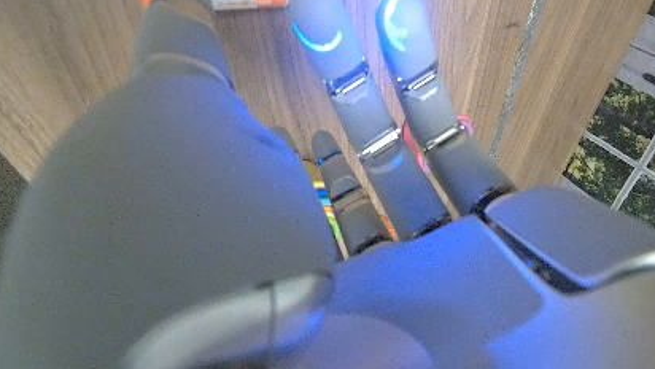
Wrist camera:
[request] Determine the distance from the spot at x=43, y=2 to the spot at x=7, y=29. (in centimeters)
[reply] 2.3 centimeters
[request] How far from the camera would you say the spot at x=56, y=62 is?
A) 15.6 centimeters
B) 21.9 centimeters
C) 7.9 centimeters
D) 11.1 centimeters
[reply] B
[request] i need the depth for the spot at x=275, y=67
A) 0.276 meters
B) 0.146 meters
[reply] A
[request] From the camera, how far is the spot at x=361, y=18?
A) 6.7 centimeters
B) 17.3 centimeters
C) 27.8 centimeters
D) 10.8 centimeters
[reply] C
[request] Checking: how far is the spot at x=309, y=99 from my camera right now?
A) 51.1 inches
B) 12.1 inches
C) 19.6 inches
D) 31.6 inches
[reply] B
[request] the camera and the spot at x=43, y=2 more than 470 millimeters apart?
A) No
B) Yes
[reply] A
